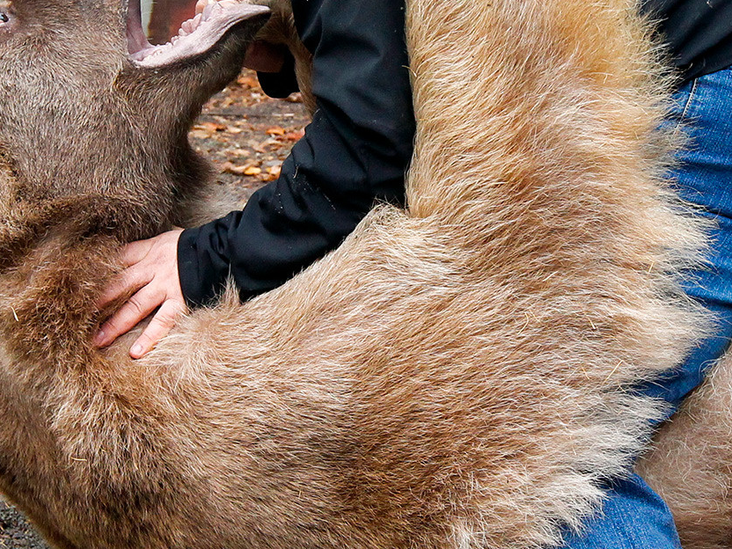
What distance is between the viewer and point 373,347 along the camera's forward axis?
251cm

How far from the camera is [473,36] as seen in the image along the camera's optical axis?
2.52m

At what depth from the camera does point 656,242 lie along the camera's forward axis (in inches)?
99.1

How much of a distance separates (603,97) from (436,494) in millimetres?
856

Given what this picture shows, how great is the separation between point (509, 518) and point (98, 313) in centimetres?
102

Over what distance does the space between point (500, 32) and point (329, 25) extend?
363 millimetres

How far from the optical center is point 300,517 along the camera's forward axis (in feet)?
8.37

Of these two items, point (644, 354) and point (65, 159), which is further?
point (65, 159)

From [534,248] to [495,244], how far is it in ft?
0.26

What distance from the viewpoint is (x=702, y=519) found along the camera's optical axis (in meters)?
2.59

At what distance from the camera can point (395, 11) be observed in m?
2.62

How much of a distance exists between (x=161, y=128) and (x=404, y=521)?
1184mm

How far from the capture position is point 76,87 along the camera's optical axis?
307 centimetres

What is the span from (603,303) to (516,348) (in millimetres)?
197

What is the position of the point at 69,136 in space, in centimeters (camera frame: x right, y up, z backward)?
(-70, 33, -302)

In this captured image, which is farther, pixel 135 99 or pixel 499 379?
pixel 135 99

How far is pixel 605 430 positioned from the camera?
2482 millimetres

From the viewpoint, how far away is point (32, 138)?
301cm

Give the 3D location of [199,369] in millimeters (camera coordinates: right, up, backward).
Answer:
(-339, -191, -2641)

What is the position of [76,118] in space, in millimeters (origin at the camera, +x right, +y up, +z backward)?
(-687, 375, -3049)
